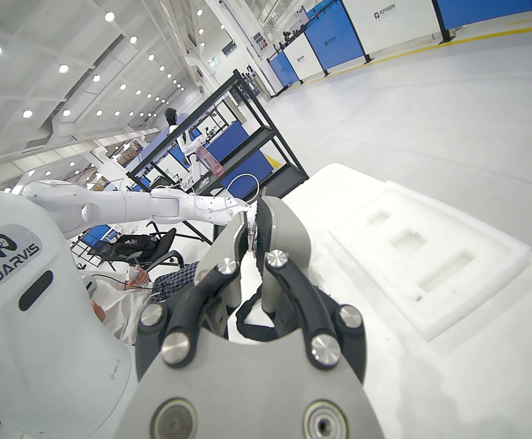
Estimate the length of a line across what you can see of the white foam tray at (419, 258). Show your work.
Actual size ~ 20.4 cm
Edges: (381, 290), (466, 214)
Size in pixels = sqrt((466 - 381)**2 + (290 - 214)**2) = 114 px
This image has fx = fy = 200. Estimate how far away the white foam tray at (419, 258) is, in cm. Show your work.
Distance = focal length * actual size / size in pixels = 200 * 20.4 / 114 = 35.8 cm
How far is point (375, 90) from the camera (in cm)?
253.4
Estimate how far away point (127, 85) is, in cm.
531.9
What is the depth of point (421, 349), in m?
0.280
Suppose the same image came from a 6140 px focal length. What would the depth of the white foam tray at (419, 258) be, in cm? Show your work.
Distance = focal length * actual size / size in pixels = 6140 * 20.4 / 114 = 1098.7 cm
